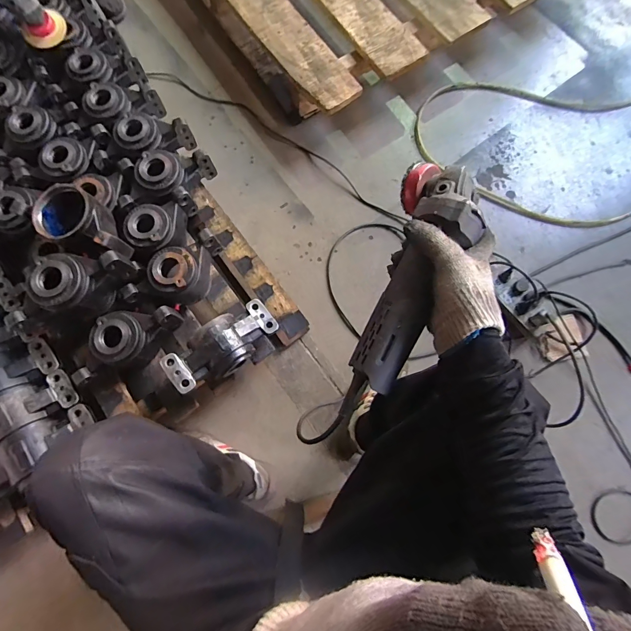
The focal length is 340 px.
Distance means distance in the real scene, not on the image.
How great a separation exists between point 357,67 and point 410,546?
41.97 inches

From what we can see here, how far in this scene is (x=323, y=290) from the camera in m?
0.886

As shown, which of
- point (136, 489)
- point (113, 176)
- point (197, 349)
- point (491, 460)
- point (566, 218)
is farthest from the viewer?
point (566, 218)

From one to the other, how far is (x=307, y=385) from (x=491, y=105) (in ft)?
2.864

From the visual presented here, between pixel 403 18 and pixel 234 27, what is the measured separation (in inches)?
18.88

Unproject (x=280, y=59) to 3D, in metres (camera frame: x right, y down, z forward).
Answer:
(-0.089, -0.654, 0.877)

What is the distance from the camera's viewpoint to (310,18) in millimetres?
1011

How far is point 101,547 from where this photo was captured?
37.8 centimetres

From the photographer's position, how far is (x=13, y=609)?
0.774 metres

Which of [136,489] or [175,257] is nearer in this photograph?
[136,489]

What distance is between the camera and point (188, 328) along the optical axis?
0.775 m

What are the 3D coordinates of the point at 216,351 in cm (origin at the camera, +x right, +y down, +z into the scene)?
(-18.8, 6.8, 65.3)

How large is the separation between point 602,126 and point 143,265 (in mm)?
1143

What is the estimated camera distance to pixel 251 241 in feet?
2.977

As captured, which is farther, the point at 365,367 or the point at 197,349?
the point at 197,349

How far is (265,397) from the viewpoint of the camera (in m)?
0.832

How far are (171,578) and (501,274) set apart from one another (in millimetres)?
833

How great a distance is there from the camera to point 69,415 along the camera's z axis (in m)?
0.681

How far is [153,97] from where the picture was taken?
0.825 meters

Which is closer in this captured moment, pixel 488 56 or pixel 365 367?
pixel 365 367

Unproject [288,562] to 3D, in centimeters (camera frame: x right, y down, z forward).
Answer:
(-3.4, 31.1, 43.2)

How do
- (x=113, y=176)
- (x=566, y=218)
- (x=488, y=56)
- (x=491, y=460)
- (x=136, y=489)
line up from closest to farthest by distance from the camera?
(x=491, y=460)
(x=136, y=489)
(x=113, y=176)
(x=566, y=218)
(x=488, y=56)

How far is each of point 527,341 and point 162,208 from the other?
35.04 inches
